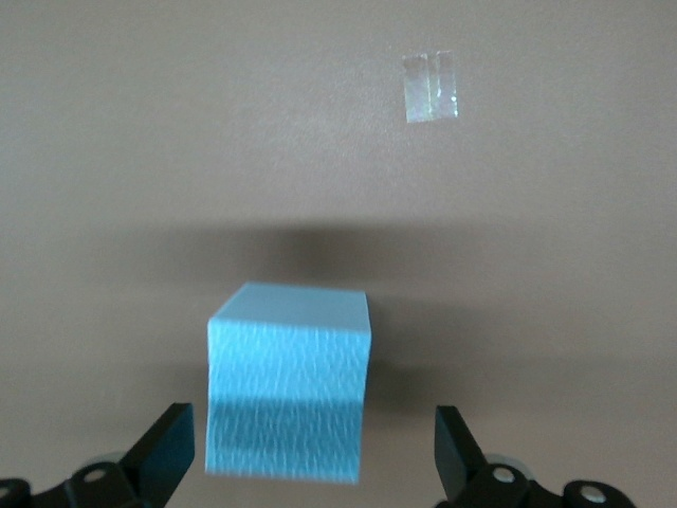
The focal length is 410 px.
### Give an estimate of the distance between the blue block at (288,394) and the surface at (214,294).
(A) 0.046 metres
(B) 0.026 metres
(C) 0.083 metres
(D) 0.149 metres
(C)

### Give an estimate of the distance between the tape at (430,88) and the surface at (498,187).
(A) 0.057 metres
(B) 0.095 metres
(A)

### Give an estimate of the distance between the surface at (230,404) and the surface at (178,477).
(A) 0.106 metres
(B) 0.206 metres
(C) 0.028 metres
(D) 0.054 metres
(C)

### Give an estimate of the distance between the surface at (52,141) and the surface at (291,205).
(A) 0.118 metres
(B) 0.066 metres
(A)

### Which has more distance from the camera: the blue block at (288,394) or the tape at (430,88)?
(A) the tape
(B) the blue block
(A)

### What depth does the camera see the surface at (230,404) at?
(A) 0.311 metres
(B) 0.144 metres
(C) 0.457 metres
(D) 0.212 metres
(B)

